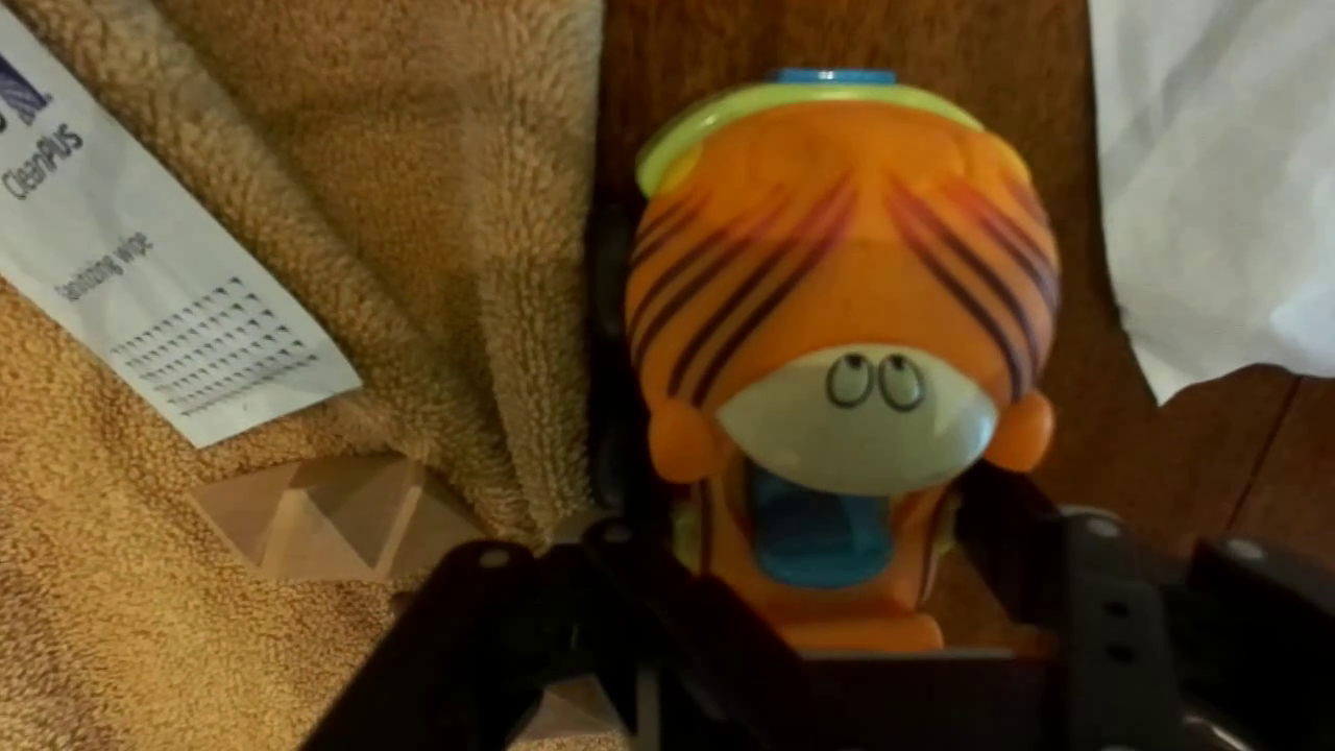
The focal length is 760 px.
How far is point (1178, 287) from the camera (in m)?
0.178
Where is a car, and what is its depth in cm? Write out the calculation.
Position in the image: (841, 304)
Opposite edges: (631, 358), (1044, 365)
Apparent size = √((1044 - 631)² + (365 - 358)²) = 413 px
Physical size ≈ 6.7 cm
Depth = focal length · physical size / apparent size = 760 · 6.7 / 413 = 12.3 cm
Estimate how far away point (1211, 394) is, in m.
0.202
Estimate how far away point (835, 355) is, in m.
0.113
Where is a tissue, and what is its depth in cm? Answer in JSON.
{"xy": [1221, 178], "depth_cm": 16.9}
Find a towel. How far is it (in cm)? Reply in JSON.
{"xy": [522, 156], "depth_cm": 12.9}
